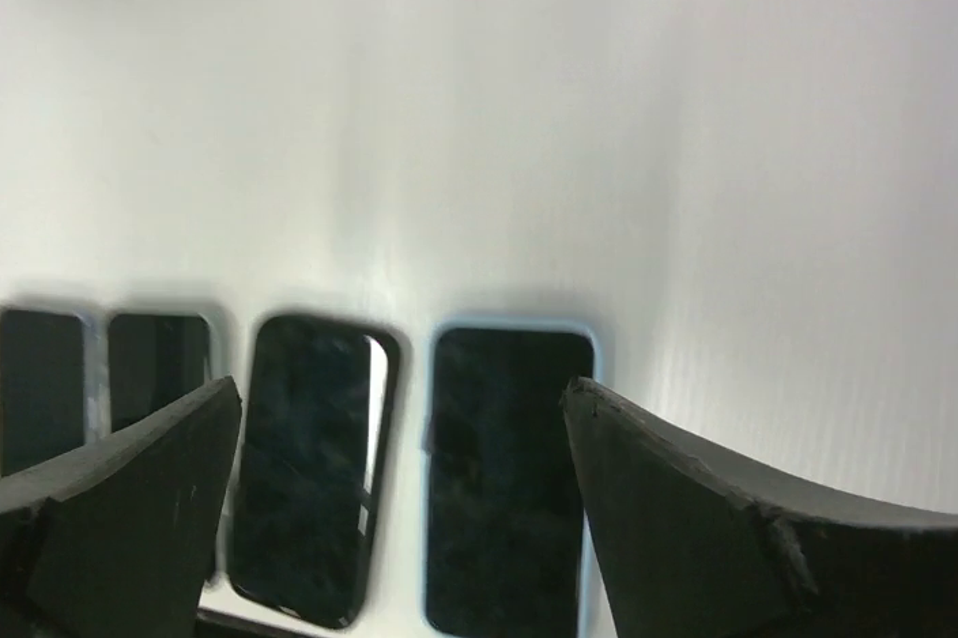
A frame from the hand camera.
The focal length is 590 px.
**Moving the phone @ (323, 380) which way, right or left, would make it more off-centre in the picture?
[A] left
[B] right**
A

**If the camera pans steadily, which direction, left or right, keeps the phone in view the longest?
[A] left
[B] right**
A

